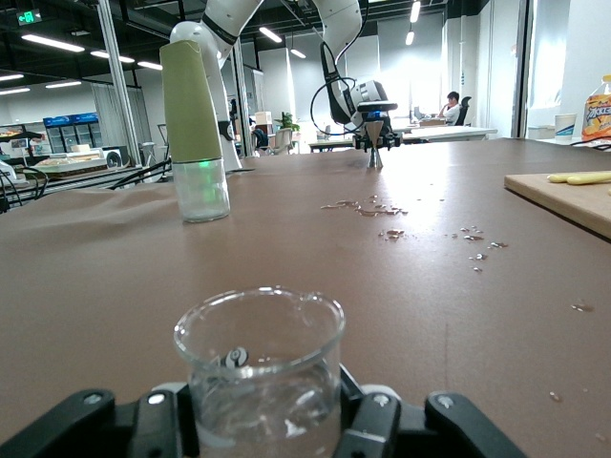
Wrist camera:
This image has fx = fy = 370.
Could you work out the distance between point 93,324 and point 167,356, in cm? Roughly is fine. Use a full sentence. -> The 3D distance between point 93,324 and point 167,356 comes to 8 cm.
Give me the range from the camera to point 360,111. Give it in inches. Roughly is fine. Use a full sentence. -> Seen from the camera, point 360,111 lies at a depth of 37 in.
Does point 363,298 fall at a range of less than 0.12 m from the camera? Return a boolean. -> false
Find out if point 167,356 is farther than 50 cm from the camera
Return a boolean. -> false
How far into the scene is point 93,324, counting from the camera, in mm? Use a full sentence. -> Looking through the camera, point 93,324 is about 245 mm away.
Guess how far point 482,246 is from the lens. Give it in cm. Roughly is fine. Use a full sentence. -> Relative to the camera, point 482,246 sits at a depth of 33 cm.
